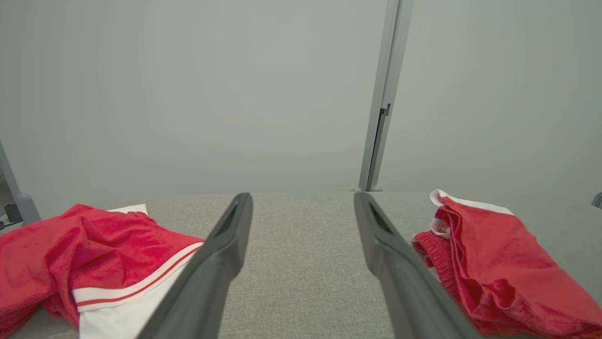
Of point [437, 248] and point [416, 44], nearest the camera position is point [437, 248].
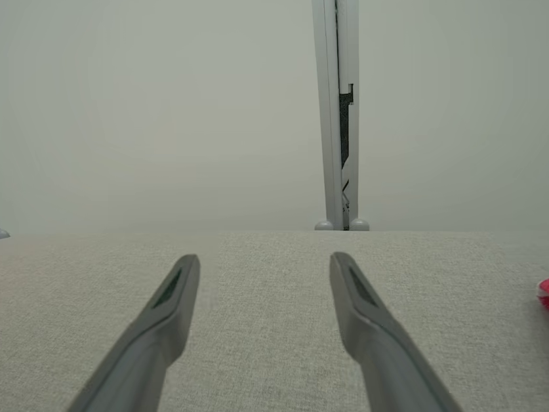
Of point [404, 245] and point [27, 173], nearest the camera position is point [404, 245].
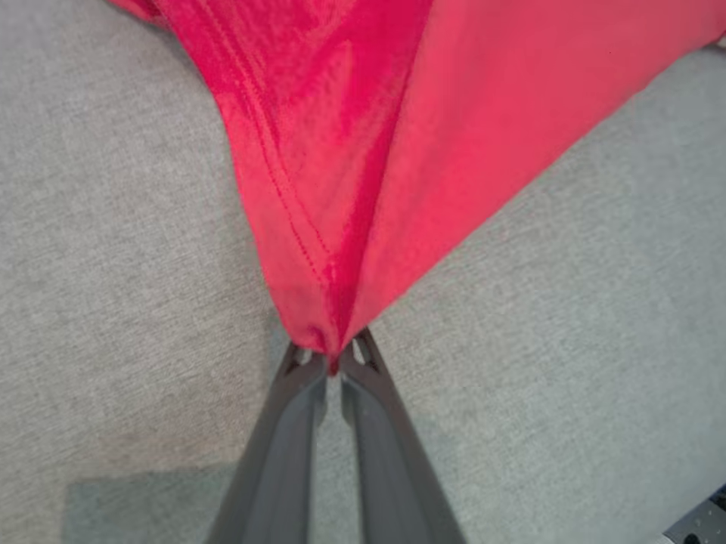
Of point [41, 88] and point [616, 29], nearest the camera position is point [41, 88].
